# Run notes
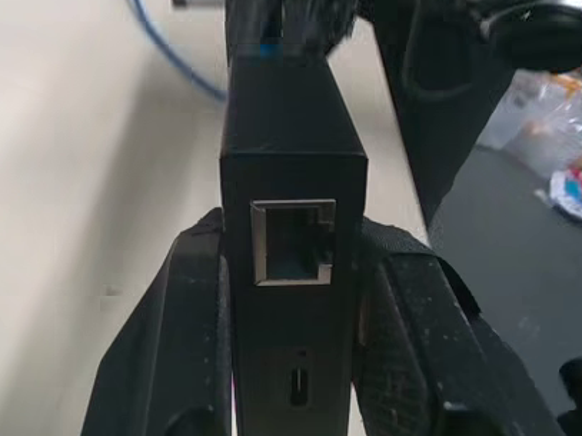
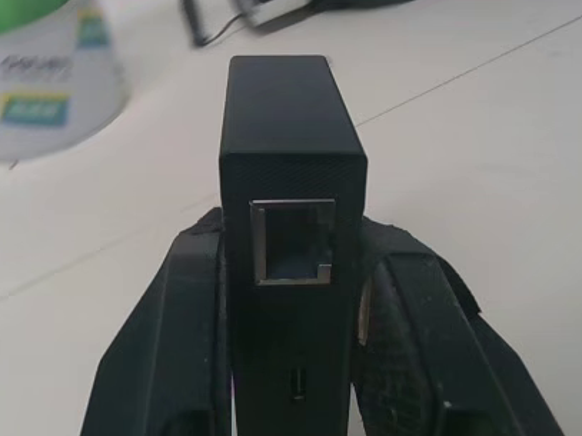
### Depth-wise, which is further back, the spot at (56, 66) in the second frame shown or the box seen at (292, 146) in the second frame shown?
The spot at (56, 66) in the second frame shown

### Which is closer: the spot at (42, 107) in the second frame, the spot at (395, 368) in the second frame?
The spot at (395, 368) in the second frame

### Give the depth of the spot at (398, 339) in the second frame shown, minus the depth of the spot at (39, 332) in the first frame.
-124 millimetres

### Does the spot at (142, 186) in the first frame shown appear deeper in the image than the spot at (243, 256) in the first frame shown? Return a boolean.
True

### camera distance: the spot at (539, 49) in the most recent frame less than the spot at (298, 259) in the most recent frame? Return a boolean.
False

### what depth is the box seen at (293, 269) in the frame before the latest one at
~80 millimetres

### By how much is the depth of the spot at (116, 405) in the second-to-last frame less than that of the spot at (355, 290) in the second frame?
21 millimetres

